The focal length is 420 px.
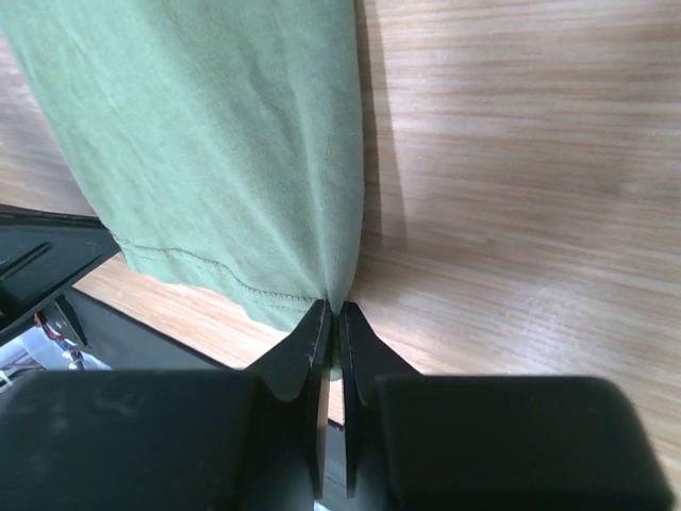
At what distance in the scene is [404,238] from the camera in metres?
0.13

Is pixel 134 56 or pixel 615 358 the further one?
pixel 134 56

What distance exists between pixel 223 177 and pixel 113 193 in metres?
0.09

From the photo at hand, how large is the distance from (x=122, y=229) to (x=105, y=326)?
0.608ft

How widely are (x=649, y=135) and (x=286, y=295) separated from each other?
133 mm

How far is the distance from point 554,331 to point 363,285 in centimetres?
6.4

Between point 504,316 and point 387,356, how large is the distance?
0.05 m

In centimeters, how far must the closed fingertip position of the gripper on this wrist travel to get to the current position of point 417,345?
3.5

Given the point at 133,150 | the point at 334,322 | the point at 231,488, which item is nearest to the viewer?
the point at 231,488

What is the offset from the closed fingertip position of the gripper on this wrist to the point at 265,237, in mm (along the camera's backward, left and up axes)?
(-14, 27, 25)

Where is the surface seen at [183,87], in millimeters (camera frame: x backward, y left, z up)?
(-146, 56, 59)

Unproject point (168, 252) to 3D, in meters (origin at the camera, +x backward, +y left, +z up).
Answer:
(-0.217, 0.090, 0.001)

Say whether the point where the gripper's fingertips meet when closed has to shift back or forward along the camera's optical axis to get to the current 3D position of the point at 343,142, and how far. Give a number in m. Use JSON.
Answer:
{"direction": "back", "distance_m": 0.030}

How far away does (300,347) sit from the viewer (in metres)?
0.10

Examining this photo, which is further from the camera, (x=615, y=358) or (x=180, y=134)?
(x=180, y=134)

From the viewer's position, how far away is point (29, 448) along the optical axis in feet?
0.10

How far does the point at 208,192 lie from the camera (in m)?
0.17

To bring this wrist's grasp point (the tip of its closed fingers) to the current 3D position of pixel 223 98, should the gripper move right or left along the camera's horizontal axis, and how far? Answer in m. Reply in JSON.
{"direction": "left", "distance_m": 0.036}

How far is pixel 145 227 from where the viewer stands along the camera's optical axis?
0.704 ft

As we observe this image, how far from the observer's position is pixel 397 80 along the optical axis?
104mm

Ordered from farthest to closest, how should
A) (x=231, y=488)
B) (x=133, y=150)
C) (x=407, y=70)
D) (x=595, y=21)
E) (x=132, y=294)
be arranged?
(x=132, y=294) → (x=133, y=150) → (x=407, y=70) → (x=595, y=21) → (x=231, y=488)

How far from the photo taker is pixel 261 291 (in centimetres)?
18.4

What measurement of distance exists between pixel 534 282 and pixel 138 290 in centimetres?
25.7

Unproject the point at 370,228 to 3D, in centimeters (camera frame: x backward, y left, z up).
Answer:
(-13.6, -0.9, 0.9)

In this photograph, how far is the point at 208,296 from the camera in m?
0.23

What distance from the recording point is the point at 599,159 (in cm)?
8.9

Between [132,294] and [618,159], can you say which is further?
[132,294]
